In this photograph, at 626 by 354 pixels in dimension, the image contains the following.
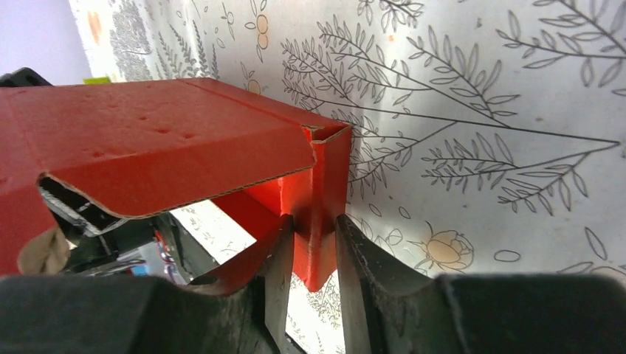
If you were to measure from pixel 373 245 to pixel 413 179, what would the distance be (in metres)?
0.037

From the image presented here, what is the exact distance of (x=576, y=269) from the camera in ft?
0.300

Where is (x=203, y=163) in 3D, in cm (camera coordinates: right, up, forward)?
(-3.5, 0.5, 10.0)

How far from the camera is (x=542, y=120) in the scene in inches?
3.38

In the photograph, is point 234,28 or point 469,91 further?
point 234,28

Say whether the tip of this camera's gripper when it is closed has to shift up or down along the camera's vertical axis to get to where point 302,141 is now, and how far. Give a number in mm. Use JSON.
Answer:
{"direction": "up", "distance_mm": 33}

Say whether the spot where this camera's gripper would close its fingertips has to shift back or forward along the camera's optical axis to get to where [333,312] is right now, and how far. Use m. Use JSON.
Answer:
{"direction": "forward", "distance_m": 0.050}

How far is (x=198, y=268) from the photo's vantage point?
1.366ft

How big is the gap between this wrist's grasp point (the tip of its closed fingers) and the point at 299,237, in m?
0.011

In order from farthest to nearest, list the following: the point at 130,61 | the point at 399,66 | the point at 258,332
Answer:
the point at 130,61 → the point at 399,66 → the point at 258,332

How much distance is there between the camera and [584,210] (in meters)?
0.085

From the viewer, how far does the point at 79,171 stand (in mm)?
82

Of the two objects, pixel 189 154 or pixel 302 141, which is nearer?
pixel 189 154

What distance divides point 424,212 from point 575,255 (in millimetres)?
48

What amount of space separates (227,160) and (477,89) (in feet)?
0.265

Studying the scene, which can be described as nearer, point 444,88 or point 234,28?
point 444,88

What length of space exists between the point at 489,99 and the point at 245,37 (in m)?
0.134

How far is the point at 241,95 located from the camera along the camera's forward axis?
0.567 feet

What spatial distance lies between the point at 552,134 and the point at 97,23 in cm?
51.4

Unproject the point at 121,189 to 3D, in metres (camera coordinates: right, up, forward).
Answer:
(-0.053, -0.002, 0.086)

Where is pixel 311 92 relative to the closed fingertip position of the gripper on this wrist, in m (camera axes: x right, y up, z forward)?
(-0.001, 0.060, 0.001)

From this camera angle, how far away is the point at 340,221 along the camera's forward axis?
13.0 cm

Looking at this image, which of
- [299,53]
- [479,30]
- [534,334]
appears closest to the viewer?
[534,334]

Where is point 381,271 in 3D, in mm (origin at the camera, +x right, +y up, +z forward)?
(16, -23, 80)

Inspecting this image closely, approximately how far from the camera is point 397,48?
0.365 ft

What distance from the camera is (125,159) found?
89 mm

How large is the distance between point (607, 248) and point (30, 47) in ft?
2.542
